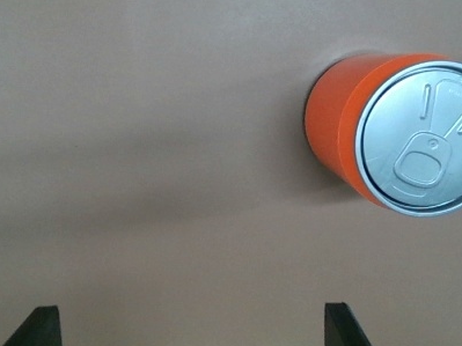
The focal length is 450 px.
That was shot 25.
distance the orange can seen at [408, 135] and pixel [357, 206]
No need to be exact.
about 10 in
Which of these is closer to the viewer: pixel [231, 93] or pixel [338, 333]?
pixel [338, 333]
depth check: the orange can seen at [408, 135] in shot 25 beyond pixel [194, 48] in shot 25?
nope
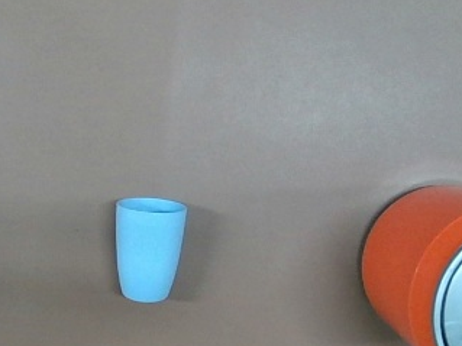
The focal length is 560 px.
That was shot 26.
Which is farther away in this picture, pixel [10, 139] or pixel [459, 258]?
pixel [10, 139]
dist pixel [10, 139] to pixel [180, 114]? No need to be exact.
about 8 in
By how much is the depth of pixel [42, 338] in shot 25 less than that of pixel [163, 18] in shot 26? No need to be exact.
20 in
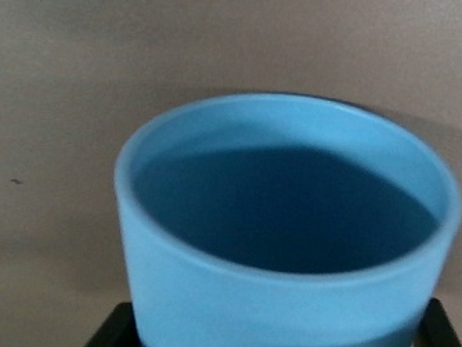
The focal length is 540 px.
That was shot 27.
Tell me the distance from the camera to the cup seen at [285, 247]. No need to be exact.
about 7 in
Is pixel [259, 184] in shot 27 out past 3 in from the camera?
yep
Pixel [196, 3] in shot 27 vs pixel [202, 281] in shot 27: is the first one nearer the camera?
nope
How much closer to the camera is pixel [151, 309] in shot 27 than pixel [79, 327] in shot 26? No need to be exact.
21 in
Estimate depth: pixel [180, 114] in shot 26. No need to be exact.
about 26 in
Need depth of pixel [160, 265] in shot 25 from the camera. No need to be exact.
about 28 in
